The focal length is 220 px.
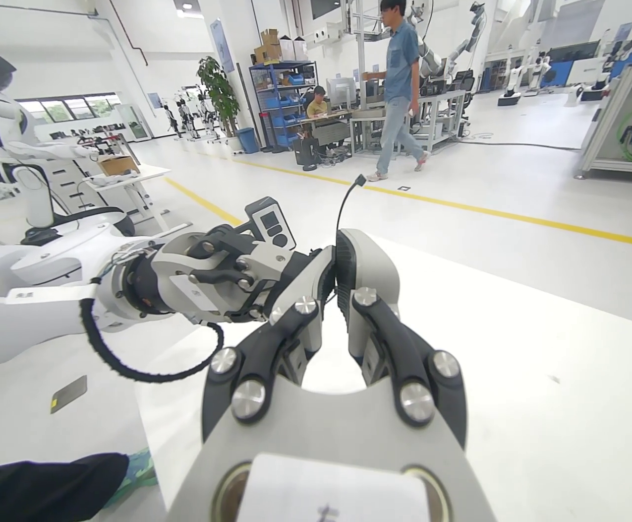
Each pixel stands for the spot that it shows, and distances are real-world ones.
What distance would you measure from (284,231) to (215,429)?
8.45 inches

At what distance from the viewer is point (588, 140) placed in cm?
200.1

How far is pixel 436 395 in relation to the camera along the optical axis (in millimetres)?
63

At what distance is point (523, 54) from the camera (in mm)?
4102

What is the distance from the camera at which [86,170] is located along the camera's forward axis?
224.0cm

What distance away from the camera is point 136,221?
2735 millimetres

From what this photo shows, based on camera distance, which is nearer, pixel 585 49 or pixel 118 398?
pixel 118 398

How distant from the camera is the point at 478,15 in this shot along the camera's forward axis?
267.6cm

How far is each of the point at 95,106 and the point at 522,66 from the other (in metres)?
9.72

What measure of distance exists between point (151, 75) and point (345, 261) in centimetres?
801.4

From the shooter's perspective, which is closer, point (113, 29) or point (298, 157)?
point (298, 157)

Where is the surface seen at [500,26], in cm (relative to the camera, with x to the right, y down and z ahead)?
(390.1, -496.8, 393.5)

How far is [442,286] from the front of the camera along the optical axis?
45.0 centimetres

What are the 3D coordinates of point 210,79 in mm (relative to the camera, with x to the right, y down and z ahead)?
(-2063, -3613, 4297)

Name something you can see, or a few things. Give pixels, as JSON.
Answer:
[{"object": "zip tie", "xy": [340, 206]}]

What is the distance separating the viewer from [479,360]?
330 millimetres

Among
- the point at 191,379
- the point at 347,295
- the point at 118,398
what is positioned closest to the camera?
the point at 347,295

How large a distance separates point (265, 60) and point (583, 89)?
628.1 cm
